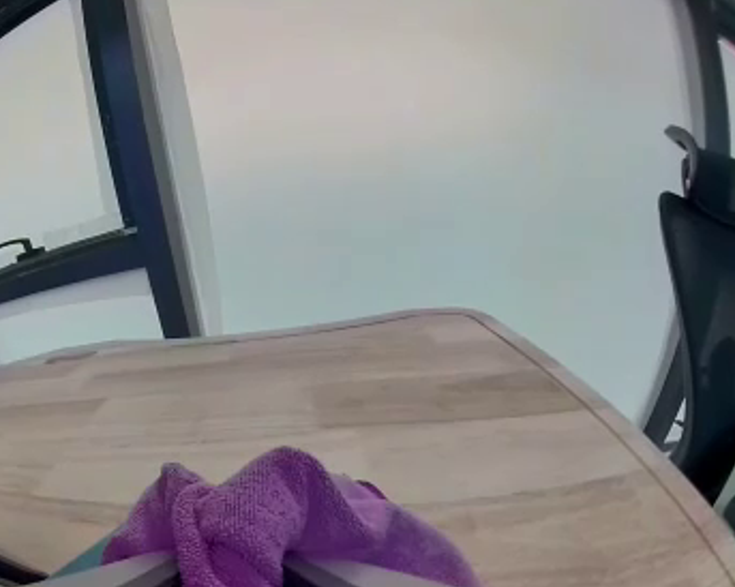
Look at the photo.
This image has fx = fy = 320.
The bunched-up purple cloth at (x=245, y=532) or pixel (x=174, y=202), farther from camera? pixel (x=174, y=202)
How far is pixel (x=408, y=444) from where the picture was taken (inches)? 8.8 inches
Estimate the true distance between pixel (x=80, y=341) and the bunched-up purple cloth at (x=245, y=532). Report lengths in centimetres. 101.0 centimetres
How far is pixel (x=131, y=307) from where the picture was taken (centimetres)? 70.8 centimetres
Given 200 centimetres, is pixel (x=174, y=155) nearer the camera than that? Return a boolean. true
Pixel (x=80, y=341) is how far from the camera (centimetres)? 69.3 centimetres
